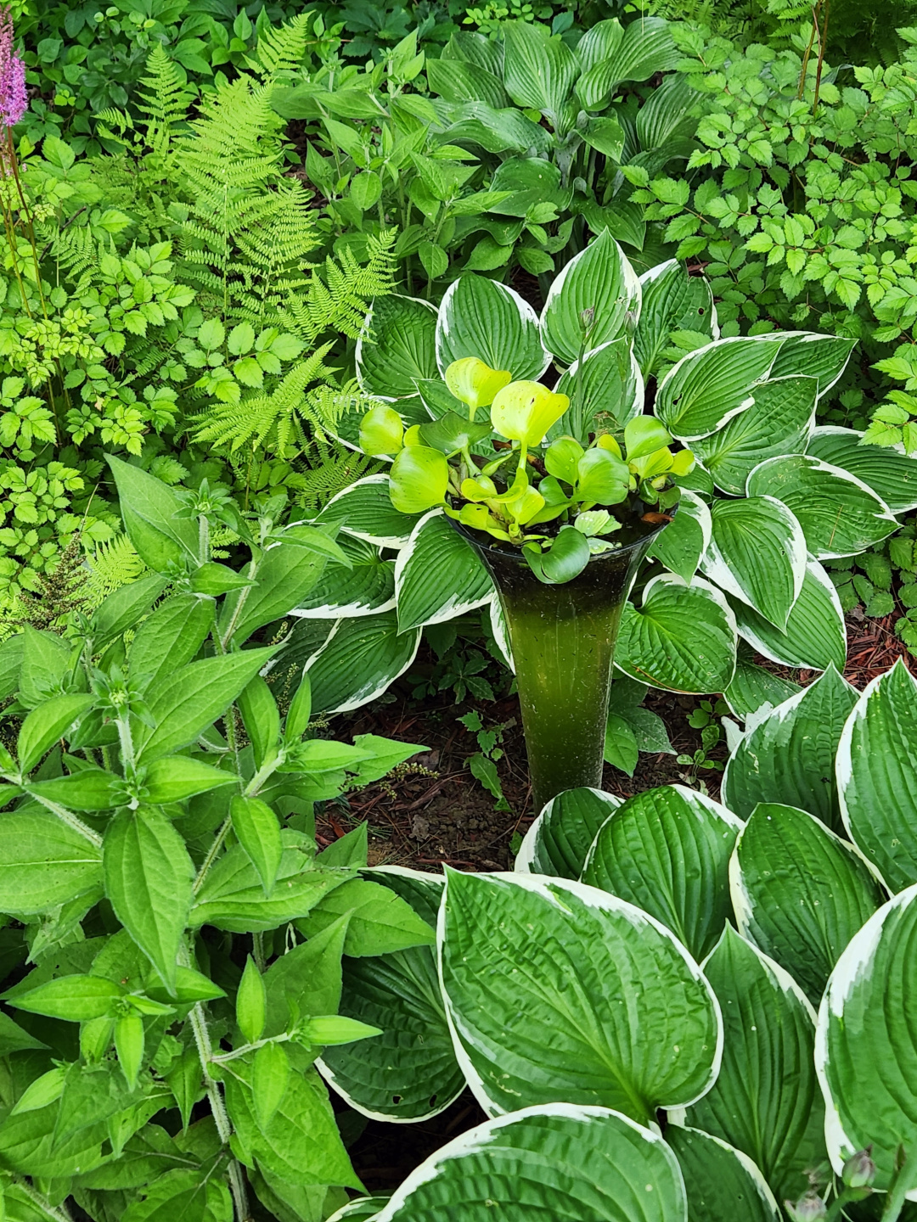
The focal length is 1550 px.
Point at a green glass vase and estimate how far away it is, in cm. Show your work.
Position in the image: (565, 654)
Endpoints: (555, 796), (594, 556)
Size in the image = √((594 − 555)² + (796 − 556)²) = 243 px
True size ≈ 22.6 cm
Distance = focal length × true size / size in the image = 1550 × 22.6 / 243 = 144.2 cm
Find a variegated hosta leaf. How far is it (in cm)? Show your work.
Position in the image: (571, 997)
Endpoints: (439, 924), (713, 1078)
Size in the image = √((713 − 439)² + (1078 − 924)²) = 314 px
True size ≈ 25.3 cm
Distance = focal length × true size / size in the image = 1550 × 25.3 / 314 = 124.9 cm
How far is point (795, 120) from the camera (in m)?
1.851
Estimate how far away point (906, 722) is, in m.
1.393
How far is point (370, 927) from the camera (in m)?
1.278
